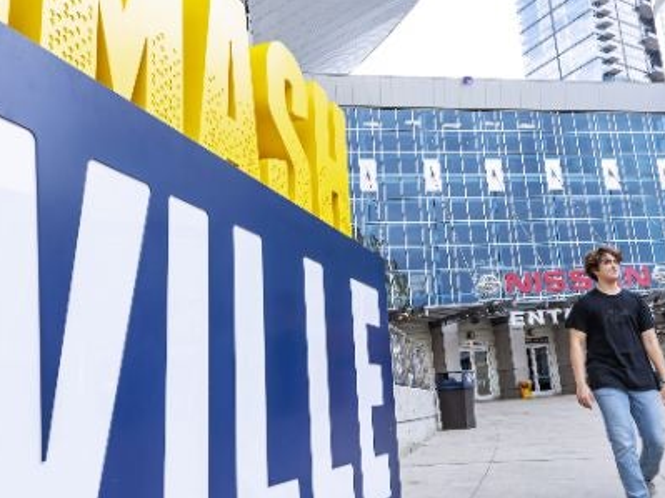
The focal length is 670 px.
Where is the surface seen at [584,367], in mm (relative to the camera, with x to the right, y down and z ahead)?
(1657, 766, 4344)

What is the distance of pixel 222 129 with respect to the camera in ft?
8.26

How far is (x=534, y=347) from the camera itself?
33.7 meters

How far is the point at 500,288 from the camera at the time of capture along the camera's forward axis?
1401 inches

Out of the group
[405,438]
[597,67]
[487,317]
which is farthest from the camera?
[597,67]

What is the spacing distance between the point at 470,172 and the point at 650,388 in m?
34.3

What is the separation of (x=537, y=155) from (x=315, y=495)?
38.2 m

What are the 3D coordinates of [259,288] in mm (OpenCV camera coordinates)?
(-251, 134, 2360)

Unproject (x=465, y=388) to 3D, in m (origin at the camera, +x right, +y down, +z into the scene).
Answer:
(2.61, 2.67, 12.97)

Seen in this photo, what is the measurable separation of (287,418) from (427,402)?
9714 millimetres

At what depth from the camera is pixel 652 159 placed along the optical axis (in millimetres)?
38682

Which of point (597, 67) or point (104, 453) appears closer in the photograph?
point (104, 453)

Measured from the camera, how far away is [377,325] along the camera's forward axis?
366 cm

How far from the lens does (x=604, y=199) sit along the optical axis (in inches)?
1483

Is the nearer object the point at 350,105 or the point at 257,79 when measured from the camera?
the point at 257,79

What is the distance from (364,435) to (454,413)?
10.3m

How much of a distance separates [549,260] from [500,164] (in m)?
6.16

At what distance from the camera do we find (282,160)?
316 cm

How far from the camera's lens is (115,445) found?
1603mm

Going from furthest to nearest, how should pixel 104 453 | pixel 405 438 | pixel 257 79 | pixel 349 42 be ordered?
pixel 349 42, pixel 405 438, pixel 257 79, pixel 104 453

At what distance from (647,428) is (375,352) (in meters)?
1.92

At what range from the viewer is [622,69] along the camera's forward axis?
75493mm
